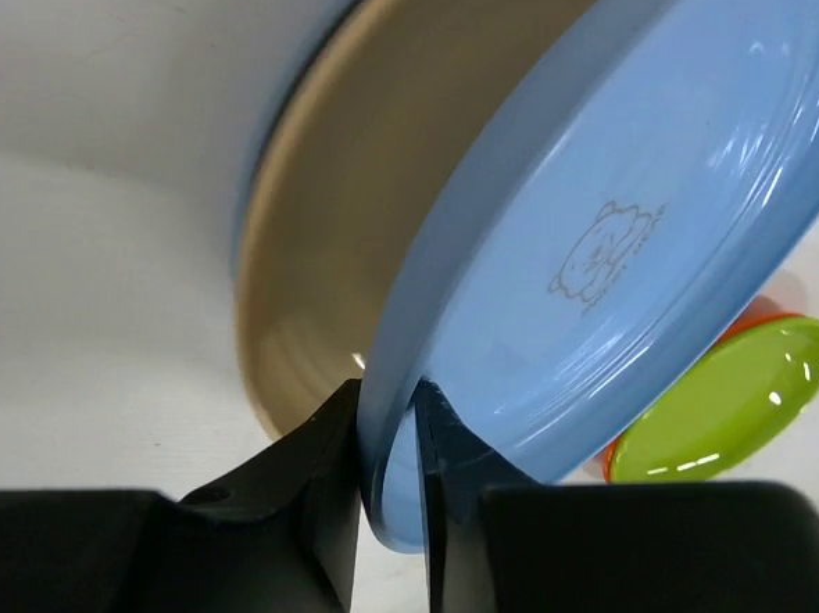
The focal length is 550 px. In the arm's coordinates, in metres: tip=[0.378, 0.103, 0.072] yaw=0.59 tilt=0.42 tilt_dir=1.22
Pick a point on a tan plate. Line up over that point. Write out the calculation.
Tan plate: pixel (403, 88)
Where the gripper would land: (340, 293)
Gap right in the picture: about 0.024 m
Gap up in the picture: about 0.066 m
Picture right, in the arm's axes = (cos(yaw), sin(yaw)) = (cos(0.59), sin(0.59)) = (0.831, 0.556)
Picture up, in the arm's axes = (-sin(yaw), cos(yaw)) = (-0.556, 0.831)
Move = gap right * picture right + gap up * picture up = 0.024 * (0.831, 0.556) + 0.066 * (-0.556, 0.831) = (-0.017, 0.068) m
New position = tip + move = (0.378, 0.103) + (-0.017, 0.068) = (0.361, 0.171) m
Length of the move = sqrt((-0.017)^2 + 0.068^2) = 0.070 m
Lined up to begin with (within 0.02 m)? 0.070 >= 0.02, so no
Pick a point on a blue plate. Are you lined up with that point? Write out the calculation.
Blue plate: pixel (660, 161)
Where the gripper would land: (340, 293)
Gap right in the picture: about 0.088 m
Gap up in the picture: about 0.048 m
Picture right, in the arm's axes = (cos(yaw), sin(yaw)) = (cos(0.59), sin(0.59)) = (0.831, 0.556)
Picture up, in the arm's axes = (-sin(yaw), cos(yaw)) = (-0.556, 0.831)
Move = gap right * picture right + gap up * picture up = 0.088 * (0.831, 0.556) + 0.048 * (-0.556, 0.831) = (0.046, 0.089) m
New position = tip + move = (0.378, 0.103) + (0.046, 0.089) = (0.424, 0.192) m
Length of the move = sqrt(0.046^2 + 0.089^2) = 0.100 m
Lined up (within 0.02 m)? 0.100 >= 0.02, so no
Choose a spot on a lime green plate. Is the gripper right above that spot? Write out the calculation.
Lime green plate: pixel (746, 390)
Where the gripper would land: (340, 293)
Gap right in the picture: about 0.252 m
Gap up in the picture: about -0.133 m
Picture right, in the arm's axes = (cos(yaw), sin(yaw)) = (cos(0.59), sin(0.59)) = (0.831, 0.556)
Picture up, in the arm's axes = (-sin(yaw), cos(yaw)) = (-0.556, 0.831)
Move = gap right * picture right + gap up * picture up = 0.252 * (0.831, 0.556) + (-0.133) * (-0.556, 0.831) = (0.283, 0.030) m
New position = tip + move = (0.378, 0.103) + (0.283, 0.030) = (0.661, 0.133) m
Length of the move = sqrt(0.283^2 + 0.030^2) = 0.285 m
Lined up (within 0.02 m)? 0.285 >= 0.02, so no
